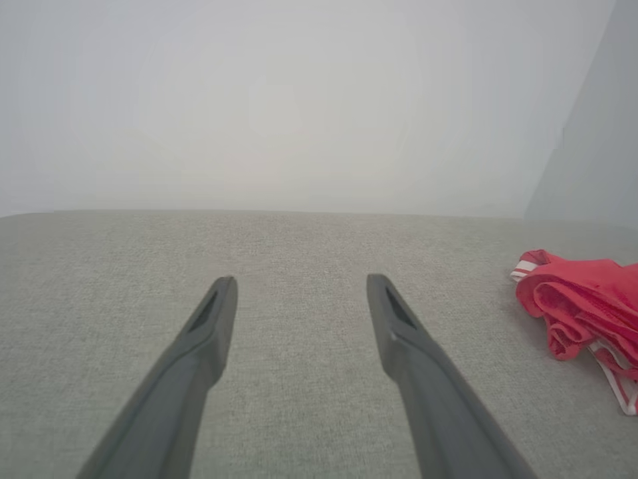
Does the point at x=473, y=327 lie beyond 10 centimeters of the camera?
yes
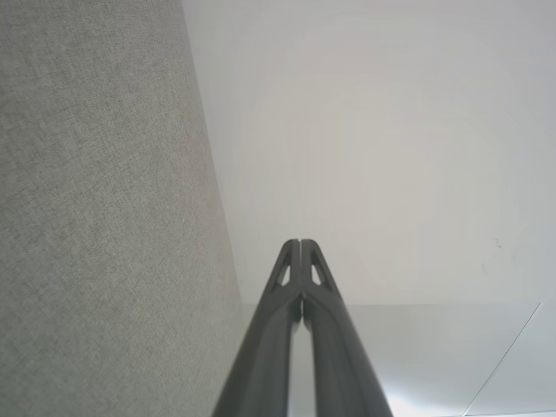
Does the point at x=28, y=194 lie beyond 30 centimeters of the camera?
no
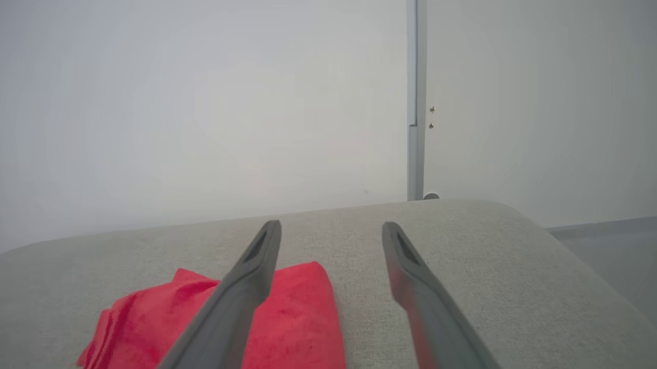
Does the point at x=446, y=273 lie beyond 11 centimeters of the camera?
yes
